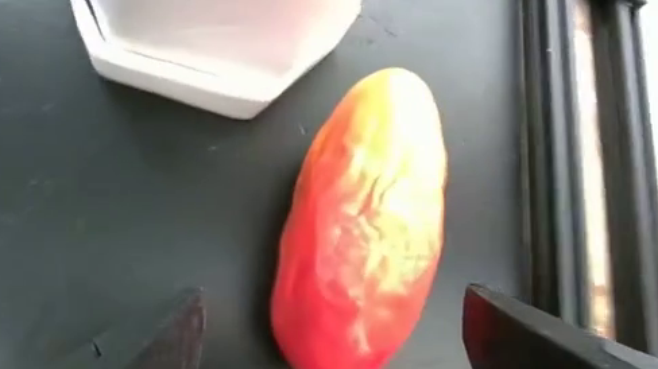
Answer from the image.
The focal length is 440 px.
- Moving forward 83 mm along where it's aimed, does the hand stay short of the red fruit? Yes or no?
- no
- What planar move lines the claw up with the red fruit, no forward motion in mm? Tell me briefly.
- Just 9 mm right and 7 mm up.
